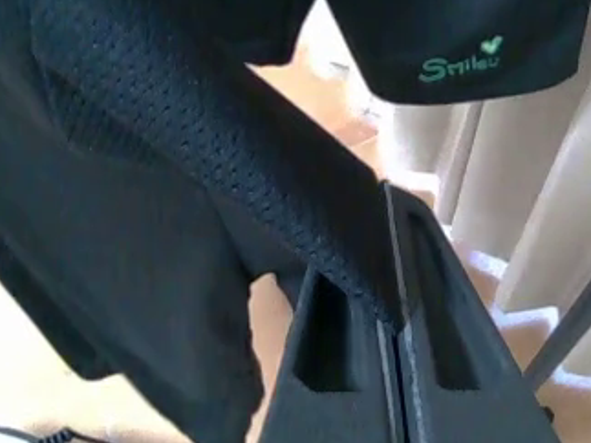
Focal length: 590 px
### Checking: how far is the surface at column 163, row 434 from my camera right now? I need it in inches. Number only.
39.2

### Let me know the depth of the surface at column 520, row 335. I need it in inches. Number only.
41.0

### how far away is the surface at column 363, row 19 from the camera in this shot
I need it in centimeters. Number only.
57.5

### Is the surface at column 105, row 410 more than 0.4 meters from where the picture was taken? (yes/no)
yes

